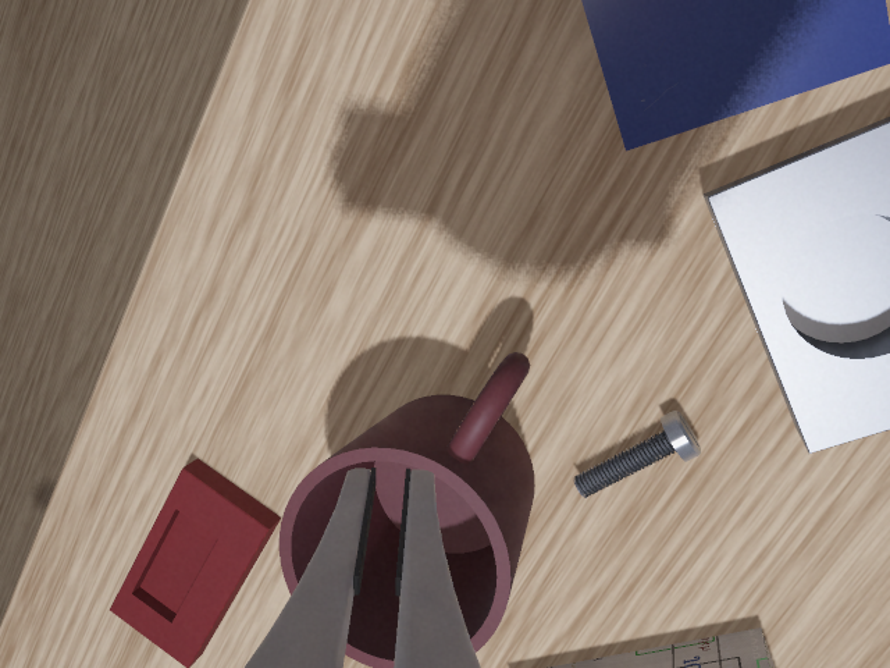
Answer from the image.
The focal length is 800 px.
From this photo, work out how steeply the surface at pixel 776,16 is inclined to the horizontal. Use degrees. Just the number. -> 15
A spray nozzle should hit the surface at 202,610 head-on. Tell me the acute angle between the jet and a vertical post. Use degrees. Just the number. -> 0
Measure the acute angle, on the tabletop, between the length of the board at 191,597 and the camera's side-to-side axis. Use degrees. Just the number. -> 59
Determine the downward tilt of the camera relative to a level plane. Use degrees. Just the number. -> 71
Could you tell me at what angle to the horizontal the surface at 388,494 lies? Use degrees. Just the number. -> 0
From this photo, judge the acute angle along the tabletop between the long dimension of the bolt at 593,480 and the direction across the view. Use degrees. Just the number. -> 34
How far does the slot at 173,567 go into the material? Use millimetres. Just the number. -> 7
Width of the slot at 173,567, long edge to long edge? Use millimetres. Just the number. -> 24
